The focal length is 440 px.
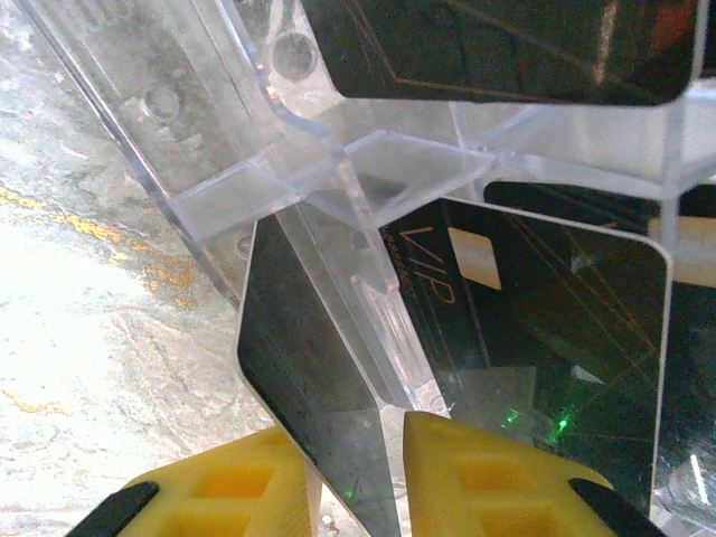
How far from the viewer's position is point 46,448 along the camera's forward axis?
11.4 centimetres

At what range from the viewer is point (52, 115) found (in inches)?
3.24

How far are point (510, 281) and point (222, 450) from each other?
2.22 inches

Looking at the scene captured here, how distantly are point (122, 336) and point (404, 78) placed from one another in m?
0.09

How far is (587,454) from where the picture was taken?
8.3 centimetres

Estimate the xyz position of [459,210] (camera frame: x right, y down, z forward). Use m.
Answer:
(0.016, -0.009, 0.069)

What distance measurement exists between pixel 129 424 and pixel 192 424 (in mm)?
17

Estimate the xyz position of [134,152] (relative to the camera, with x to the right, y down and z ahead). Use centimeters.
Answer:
(-4.7, -2.4, 9.0)

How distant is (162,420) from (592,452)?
0.11 m

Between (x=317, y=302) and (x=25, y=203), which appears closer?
(x=25, y=203)

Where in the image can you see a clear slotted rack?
(337, 168)

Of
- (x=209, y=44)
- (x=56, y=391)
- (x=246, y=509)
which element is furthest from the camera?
(x=56, y=391)

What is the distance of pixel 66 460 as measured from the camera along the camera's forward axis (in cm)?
11.8

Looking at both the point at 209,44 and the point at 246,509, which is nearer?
the point at 246,509

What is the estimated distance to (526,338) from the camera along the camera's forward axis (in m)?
0.08

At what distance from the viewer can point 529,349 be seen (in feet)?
0.25

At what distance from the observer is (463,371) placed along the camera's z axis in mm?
104

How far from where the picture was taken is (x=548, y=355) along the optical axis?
73 mm
